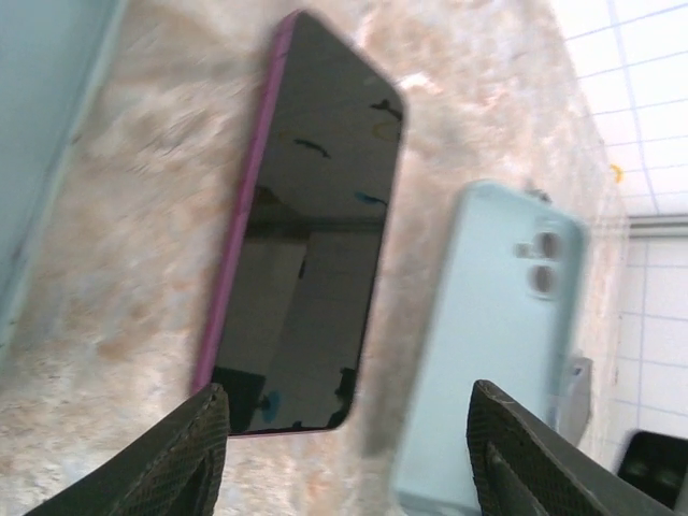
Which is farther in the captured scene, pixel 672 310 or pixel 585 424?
pixel 672 310

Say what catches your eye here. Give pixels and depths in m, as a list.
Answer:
- table (129,258): 0.114 m

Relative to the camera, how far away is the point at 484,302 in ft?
0.629

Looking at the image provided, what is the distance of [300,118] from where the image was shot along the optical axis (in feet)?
0.475

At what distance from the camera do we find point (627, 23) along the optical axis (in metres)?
0.394

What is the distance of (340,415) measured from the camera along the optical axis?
0.167 meters

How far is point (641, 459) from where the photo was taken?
0.217 meters

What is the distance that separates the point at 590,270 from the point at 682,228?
1.070 ft

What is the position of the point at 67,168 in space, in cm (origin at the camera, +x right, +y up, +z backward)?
(-6.8, 2.3, -10.3)

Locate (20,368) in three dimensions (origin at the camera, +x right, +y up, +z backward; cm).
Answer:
(-7.5, -2.5, -9.7)

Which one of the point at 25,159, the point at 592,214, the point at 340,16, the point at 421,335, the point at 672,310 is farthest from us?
the point at 672,310

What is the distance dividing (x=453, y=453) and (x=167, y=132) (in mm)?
168

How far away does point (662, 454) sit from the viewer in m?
0.213

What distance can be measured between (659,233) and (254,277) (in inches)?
31.43

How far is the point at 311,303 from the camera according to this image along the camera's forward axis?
15.3 centimetres

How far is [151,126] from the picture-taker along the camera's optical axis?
4.63 inches

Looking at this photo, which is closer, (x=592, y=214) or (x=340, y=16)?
(x=340, y=16)
